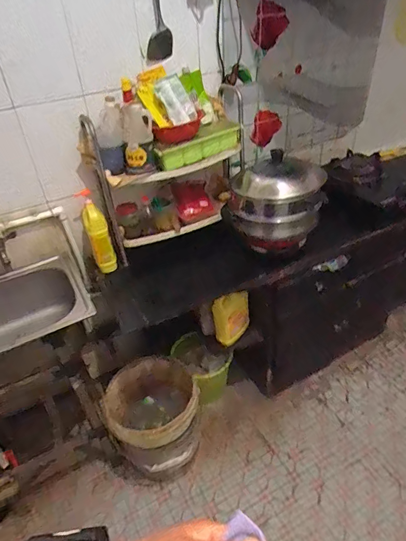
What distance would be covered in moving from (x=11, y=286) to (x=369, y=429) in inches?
50.58

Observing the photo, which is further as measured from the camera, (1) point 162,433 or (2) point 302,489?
(2) point 302,489

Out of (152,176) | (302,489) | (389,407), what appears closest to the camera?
(152,176)

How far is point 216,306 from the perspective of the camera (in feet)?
3.78

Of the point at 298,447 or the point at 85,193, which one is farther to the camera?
the point at 298,447

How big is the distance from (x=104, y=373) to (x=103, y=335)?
25.7cm

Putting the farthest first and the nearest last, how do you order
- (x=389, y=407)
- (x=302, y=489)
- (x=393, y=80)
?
(x=393, y=80) → (x=389, y=407) → (x=302, y=489)

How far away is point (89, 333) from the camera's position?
1379mm

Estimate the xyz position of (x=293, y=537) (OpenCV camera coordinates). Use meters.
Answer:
(0.267, 0.787, 1.110)

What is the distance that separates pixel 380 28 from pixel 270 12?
0.52 meters

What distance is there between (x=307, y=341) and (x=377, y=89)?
1085 mm

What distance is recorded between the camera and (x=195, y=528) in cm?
29.5

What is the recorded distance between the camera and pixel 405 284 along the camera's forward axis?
1786 millimetres

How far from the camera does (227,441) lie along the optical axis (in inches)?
53.39

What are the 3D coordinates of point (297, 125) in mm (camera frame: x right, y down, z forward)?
(360, -553, 1439)

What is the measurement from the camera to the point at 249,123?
4.192 ft

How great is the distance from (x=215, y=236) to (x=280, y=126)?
504mm

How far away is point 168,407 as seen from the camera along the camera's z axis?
131.5cm

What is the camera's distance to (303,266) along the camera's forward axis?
116.4 centimetres

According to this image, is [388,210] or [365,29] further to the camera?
[365,29]

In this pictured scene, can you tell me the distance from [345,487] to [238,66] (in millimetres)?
1384

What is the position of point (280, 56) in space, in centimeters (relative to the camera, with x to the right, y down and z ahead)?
(26.3, -72.8, 128.3)

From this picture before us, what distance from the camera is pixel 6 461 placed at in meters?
1.22
